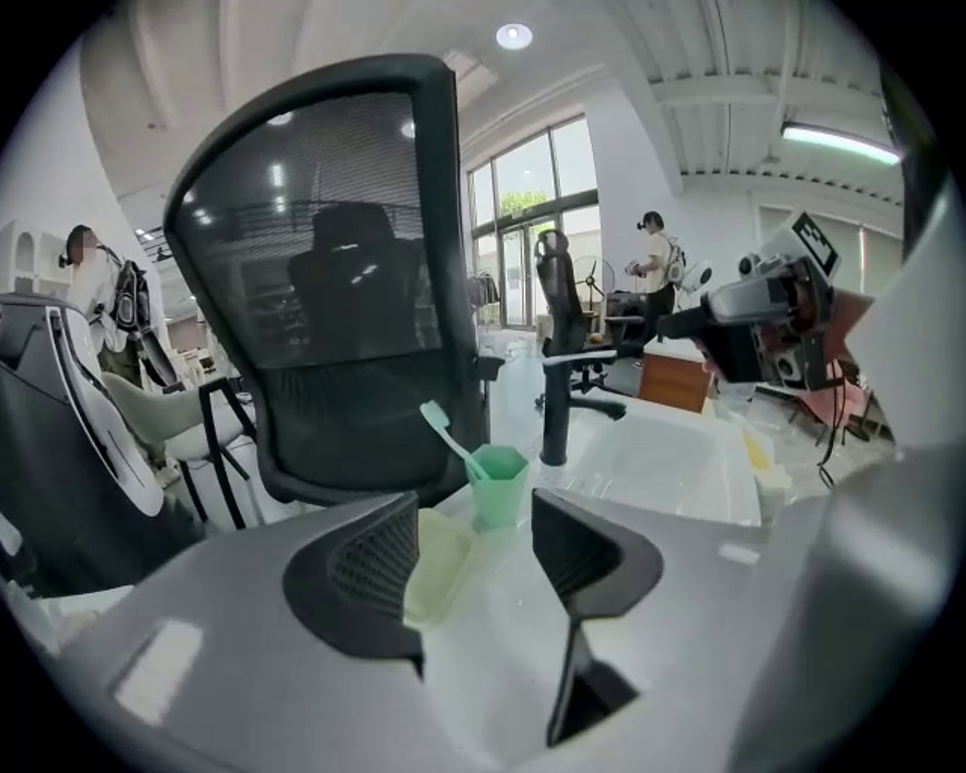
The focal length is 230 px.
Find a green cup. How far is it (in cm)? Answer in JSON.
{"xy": [498, 497], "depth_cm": 22.9}
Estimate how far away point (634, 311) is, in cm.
254.2
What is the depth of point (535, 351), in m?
3.510
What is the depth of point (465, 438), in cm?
34.5
